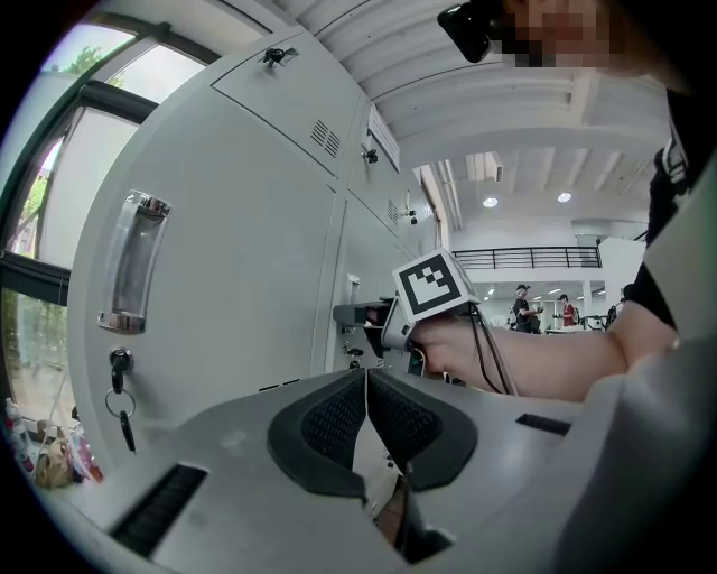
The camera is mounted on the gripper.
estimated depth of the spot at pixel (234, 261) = 15 centimeters
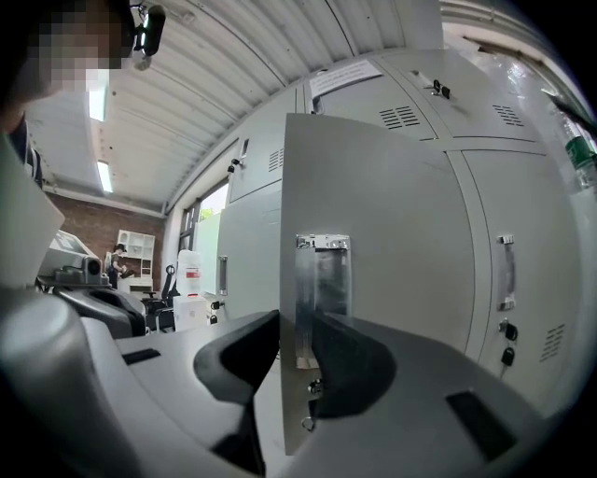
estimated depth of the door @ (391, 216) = 12 centimeters
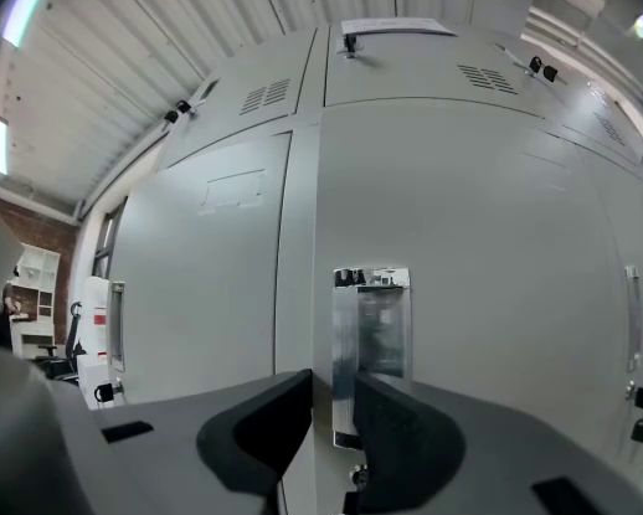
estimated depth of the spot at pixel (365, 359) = 10 centimeters
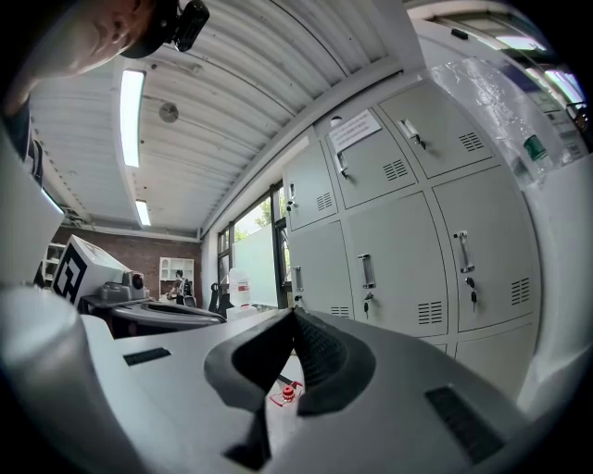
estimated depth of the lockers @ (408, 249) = 34 centimeters
